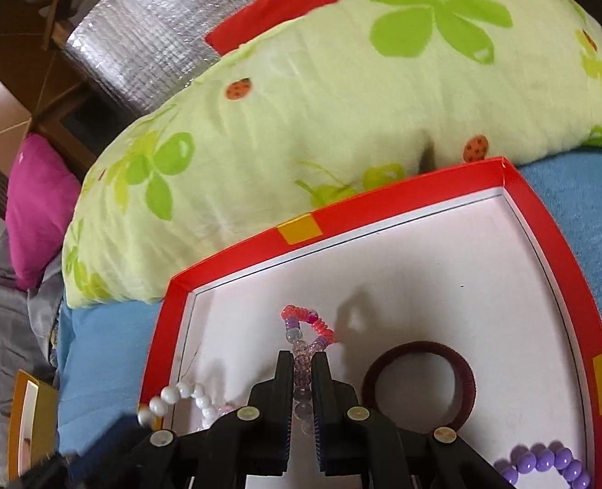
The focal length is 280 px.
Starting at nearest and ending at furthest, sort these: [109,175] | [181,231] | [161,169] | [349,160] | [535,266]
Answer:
[535,266] < [349,160] < [161,169] < [181,231] < [109,175]

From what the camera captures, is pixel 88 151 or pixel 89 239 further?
pixel 88 151

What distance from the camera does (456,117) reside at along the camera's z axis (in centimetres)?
12.3

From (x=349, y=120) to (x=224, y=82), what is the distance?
0.099 m

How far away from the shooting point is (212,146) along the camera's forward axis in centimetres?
16.8

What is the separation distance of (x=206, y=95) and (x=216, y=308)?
0.163 meters

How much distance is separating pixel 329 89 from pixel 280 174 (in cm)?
5.9

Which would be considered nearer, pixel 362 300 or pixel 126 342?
pixel 362 300

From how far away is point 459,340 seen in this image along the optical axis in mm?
110

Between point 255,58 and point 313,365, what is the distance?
193 millimetres

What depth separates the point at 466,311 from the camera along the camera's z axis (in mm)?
116

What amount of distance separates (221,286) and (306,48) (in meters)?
0.186

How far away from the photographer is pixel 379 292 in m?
0.147

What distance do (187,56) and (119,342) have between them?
748 millimetres

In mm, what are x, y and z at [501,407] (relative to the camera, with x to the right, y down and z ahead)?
(86, 65, 81)

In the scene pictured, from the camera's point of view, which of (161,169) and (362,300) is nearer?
(362,300)

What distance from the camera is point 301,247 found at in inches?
7.60

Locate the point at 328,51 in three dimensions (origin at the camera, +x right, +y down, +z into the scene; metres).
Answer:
(0.016, -0.113, 0.134)

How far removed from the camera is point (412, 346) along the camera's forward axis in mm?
116

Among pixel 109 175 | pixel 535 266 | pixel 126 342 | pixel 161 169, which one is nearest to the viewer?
pixel 535 266

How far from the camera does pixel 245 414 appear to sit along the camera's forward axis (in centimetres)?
7.0

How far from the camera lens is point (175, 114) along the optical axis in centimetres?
19.1

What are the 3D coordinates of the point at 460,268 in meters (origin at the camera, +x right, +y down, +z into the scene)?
(0.083, 0.010, 0.130)
